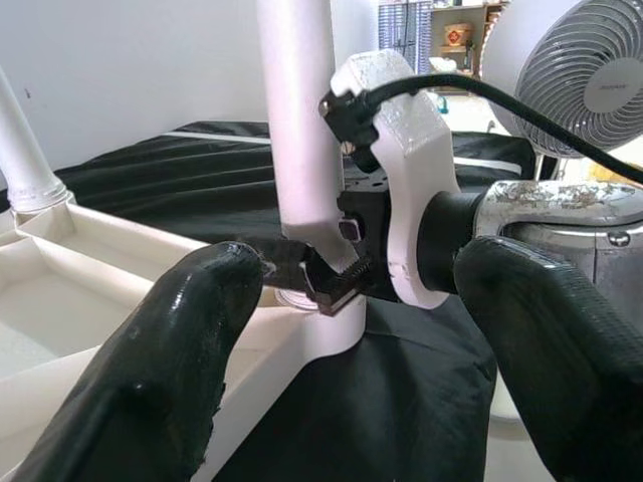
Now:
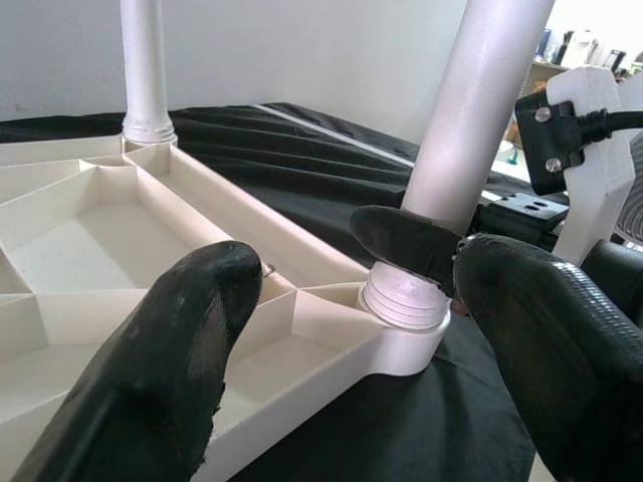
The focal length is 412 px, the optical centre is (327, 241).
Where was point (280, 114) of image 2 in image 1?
[194, 135]
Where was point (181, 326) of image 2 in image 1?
on the gripper
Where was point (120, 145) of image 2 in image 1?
[10, 220]
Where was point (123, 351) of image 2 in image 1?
on the gripper
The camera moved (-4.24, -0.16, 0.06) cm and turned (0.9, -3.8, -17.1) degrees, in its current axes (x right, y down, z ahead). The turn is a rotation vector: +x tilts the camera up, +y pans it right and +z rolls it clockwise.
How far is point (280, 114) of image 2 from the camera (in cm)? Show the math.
In image 1: (194, 135)
Lens distortion: small
With the camera's turn undone = (194, 135) rotated by (-0.9, 3.8, 17.1) degrees = (259, 114)
Parallax in x = 259 - 280 = -21 px
Pixels from centre = 259 - 327 = -68 px
Depth = (focal length * move right - pixels from centre * move ahead) / parallax = (412 * (-4.24) - (-68) * 0.06) / (-21) = (-1746.88 - (-4.08)) / (-21) = -1742.8 / (-21) = 83.0 cm
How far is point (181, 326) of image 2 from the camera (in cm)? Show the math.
In image 1: it moves with the camera, so can't triangulate
Depth ≈ 6.5 cm
